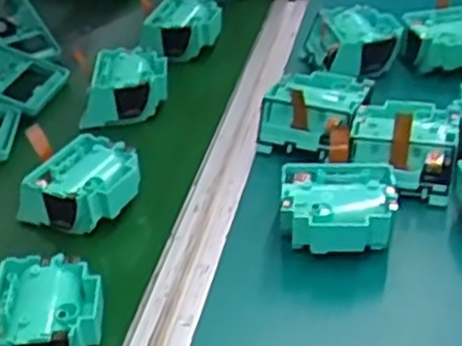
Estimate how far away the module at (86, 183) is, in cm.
56.2
